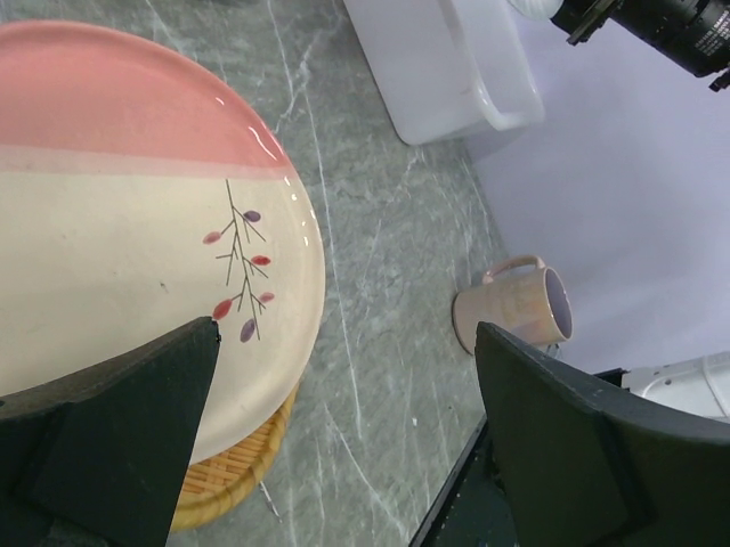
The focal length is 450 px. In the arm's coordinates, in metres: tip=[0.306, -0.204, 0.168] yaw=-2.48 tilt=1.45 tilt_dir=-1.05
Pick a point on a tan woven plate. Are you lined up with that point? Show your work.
Tan woven plate: at (219, 483)
Spot straight below the gripper: (137, 397)
Error right in the image ≈ 0.034 m
Error up in the image ≈ -0.041 m
Image right, in the arm's axes = (cos(yaw), sin(yaw)) = (cos(-2.48), sin(-2.48)) = (-0.789, -0.614)
Image up, in the arm's axes = (-sin(yaw), cos(yaw)) = (0.614, -0.789)
Move = error right × image right + error up × image up = 0.034 × (-0.789, -0.614) + (-0.041) × (0.614, -0.789) = (-0.052, 0.011) m
Target = tip + move = (0.306, -0.204) + (-0.052, 0.011) = (0.254, -0.193) m
Distance to move = √((-0.052)² + 0.011²) = 0.053 m
Lined up (within 0.02 m)? 0.053 ≥ 0.02, so no
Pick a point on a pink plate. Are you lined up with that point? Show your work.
Pink plate: at (155, 207)
Spot straight below the gripper: (137, 397)
Error right in the image ≈ -0.038 m, after correcting for the viewing angle (in raw pixels, the point is right of the landing spot)
Error up in the image ≈ 0.077 m
Image right, in the arm's axes = (cos(yaw), sin(yaw)) = (cos(-2.48), sin(-2.48)) = (-0.789, -0.614)
Image up, in the arm's axes = (-sin(yaw), cos(yaw)) = (0.614, -0.789)
Move = error right × image right + error up × image up = -0.038 × (-0.789, -0.614) + 0.077 × (0.614, -0.789) = (0.077, -0.037) m
Target = tip + move = (0.306, -0.204) + (0.077, -0.037) = (0.383, -0.241) m
Distance to move = √(0.077² + (-0.037)²) = 0.085 m
Lined up (within 0.02 m)? 0.085 ≥ 0.02, so no
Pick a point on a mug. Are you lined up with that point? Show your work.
Mug: at (528, 304)
Spot straight below the gripper: (137, 397)
Error right in the image ≈ 0.343 m
Error up in the image ≈ 0.152 m
Image right, in the arm's axes = (cos(yaw), sin(yaw)) = (cos(-2.48), sin(-2.48)) = (-0.789, -0.614)
Image up, in the arm's axes = (-sin(yaw), cos(yaw)) = (0.614, -0.789)
Move = error right × image right + error up × image up = 0.343 × (-0.789, -0.614) + 0.152 × (0.614, -0.789) = (-0.177, -0.331) m
Target = tip + move = (0.306, -0.204) + (-0.177, -0.331) = (0.129, -0.535) m
Distance to move = √((-0.177)² + (-0.331)²) = 0.375 m
Lined up (within 0.02 m)? 0.375 ≥ 0.02, so no
